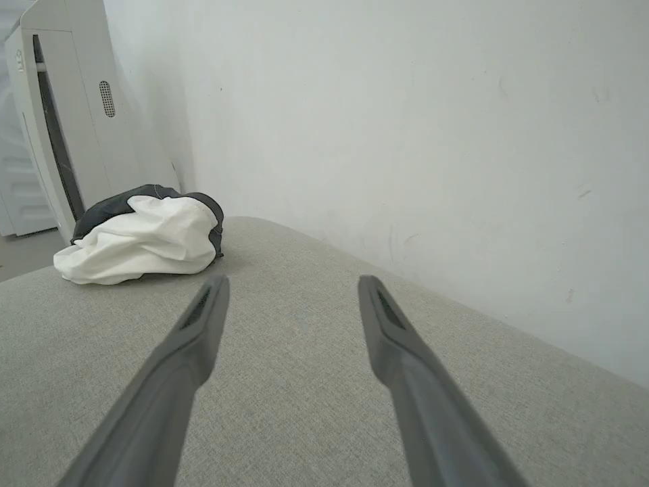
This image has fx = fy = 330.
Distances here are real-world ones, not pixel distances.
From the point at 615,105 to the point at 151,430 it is 482 mm.
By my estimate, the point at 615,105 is 358 mm from the camera.
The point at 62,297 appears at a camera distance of 343 mm.
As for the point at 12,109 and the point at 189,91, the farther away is the point at 12,109.
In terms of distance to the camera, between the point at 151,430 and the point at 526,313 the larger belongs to the point at 526,313.
